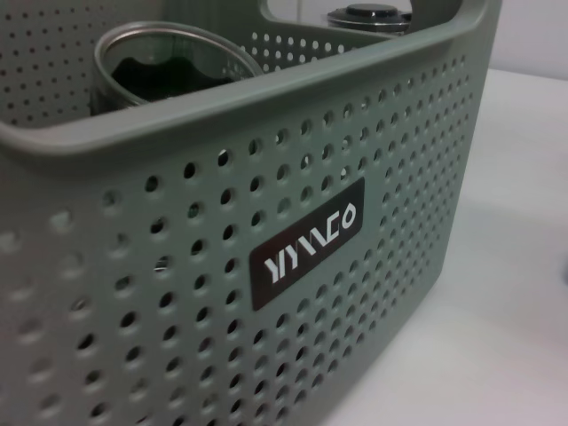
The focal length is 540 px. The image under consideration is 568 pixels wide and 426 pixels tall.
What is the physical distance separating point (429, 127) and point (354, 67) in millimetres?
86

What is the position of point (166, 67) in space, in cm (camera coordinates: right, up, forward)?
(-5.7, 7.6, 27.4)

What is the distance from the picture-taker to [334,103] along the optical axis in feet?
0.51

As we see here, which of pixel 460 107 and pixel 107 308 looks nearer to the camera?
pixel 107 308

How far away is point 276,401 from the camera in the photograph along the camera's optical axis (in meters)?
0.18

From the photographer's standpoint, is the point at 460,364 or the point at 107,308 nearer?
the point at 107,308

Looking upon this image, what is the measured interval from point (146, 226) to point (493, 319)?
0.24 metres

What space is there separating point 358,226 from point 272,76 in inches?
3.06

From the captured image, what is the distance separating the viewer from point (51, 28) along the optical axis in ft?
1.10

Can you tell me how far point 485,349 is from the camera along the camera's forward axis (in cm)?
27.7

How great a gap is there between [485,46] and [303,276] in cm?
14.9

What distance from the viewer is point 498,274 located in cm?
33.6

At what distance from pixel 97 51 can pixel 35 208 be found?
0.16m

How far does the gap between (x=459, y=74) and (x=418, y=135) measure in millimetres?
39

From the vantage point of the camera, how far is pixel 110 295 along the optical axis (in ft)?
0.38

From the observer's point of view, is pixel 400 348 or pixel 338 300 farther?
pixel 400 348

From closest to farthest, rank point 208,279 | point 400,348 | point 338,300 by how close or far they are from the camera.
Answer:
point 208,279, point 338,300, point 400,348

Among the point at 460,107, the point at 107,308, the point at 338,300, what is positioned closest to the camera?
the point at 107,308

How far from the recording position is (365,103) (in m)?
0.17

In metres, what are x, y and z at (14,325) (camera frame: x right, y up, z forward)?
(-0.049, -0.020, 0.102)

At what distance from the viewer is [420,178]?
8.95 inches

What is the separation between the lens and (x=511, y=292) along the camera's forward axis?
0.32 meters

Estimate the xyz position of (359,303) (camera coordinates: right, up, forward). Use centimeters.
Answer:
(3.2, -3.4, 21.3)
